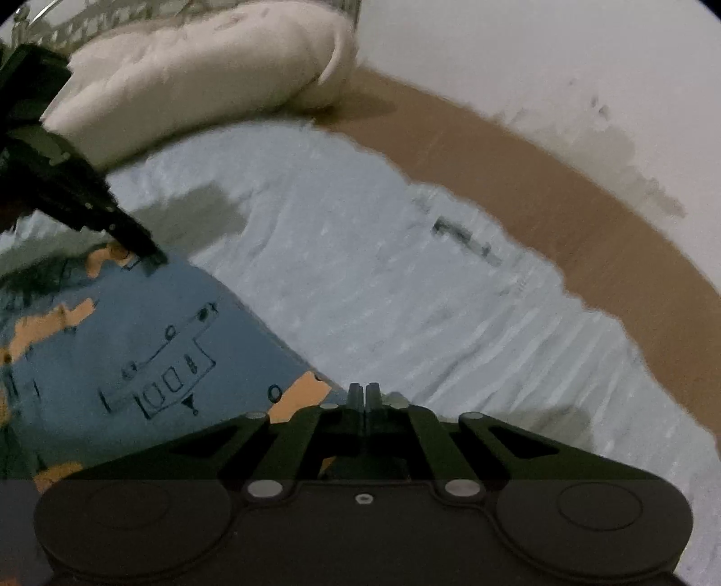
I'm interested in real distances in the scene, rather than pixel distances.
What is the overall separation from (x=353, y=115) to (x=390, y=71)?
77.7cm

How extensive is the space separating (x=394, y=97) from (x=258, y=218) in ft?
2.945

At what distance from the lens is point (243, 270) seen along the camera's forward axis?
0.249 metres

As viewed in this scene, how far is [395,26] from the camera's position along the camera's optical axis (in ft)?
3.537

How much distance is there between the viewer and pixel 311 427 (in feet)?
0.280

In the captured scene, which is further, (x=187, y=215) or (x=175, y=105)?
(x=175, y=105)

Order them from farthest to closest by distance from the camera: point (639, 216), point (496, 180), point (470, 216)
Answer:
1. point (639, 216)
2. point (496, 180)
3. point (470, 216)

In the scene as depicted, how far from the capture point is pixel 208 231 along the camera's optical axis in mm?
277

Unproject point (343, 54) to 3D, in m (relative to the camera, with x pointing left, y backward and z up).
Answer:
(0.047, -0.550, 0.520)

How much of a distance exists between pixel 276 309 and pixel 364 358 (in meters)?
0.070

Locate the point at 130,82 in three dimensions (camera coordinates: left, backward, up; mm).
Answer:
(330, -302, 315)

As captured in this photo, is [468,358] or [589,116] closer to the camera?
[468,358]

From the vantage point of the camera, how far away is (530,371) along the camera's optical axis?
21.4 cm

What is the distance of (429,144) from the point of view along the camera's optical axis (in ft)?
2.137

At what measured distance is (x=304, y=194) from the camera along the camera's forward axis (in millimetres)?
328

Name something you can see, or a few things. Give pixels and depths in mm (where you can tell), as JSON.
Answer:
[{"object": "cream duvet", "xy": [203, 67], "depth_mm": 375}, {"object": "pants", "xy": [134, 352]}]

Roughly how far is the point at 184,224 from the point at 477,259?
0.906ft

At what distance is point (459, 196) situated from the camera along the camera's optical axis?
501 millimetres
